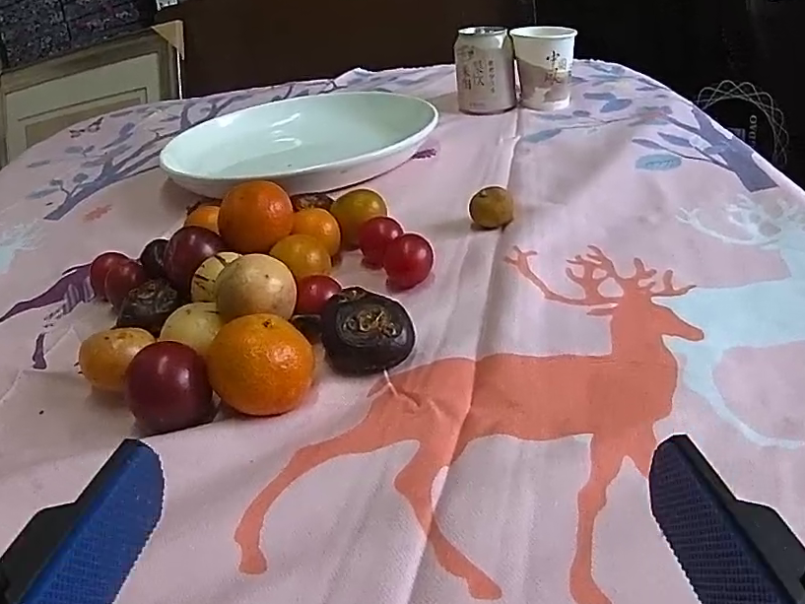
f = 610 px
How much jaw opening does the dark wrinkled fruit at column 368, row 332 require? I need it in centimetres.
Approximately 4.1 cm

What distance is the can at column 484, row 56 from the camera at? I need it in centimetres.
Approximately 60.6 cm

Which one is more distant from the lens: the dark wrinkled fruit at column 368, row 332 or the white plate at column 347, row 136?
The white plate

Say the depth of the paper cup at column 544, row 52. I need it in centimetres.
Approximately 58.9 cm

